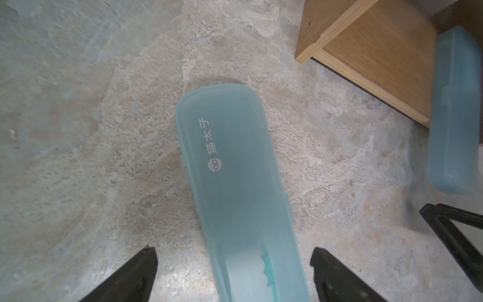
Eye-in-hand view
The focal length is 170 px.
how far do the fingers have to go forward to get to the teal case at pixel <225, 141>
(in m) 0.062 meters in the pointing direction.
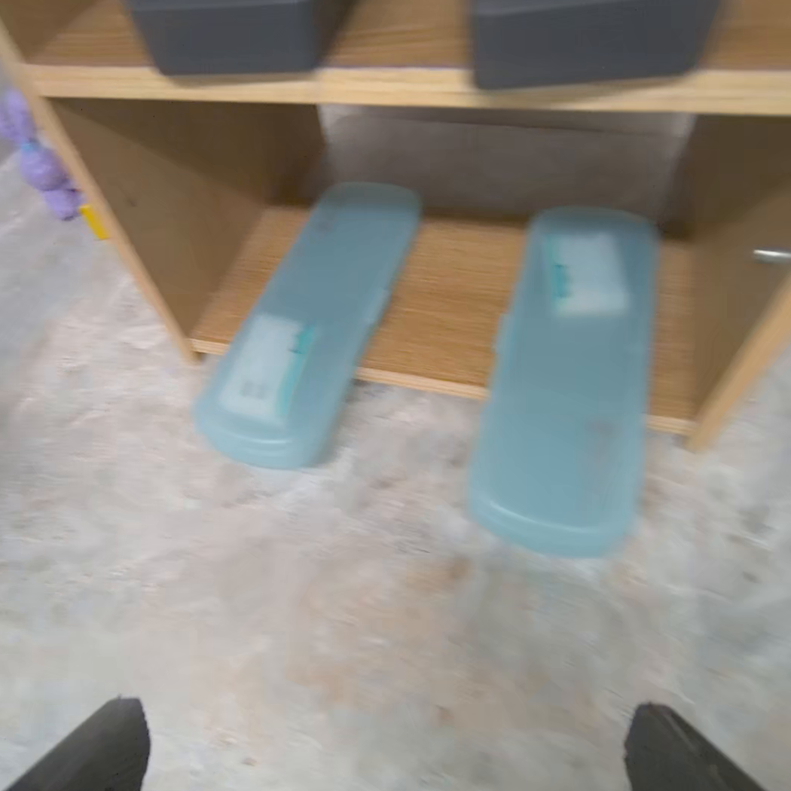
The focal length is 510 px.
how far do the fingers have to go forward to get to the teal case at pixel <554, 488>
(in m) 0.136 meters in the pointing direction.
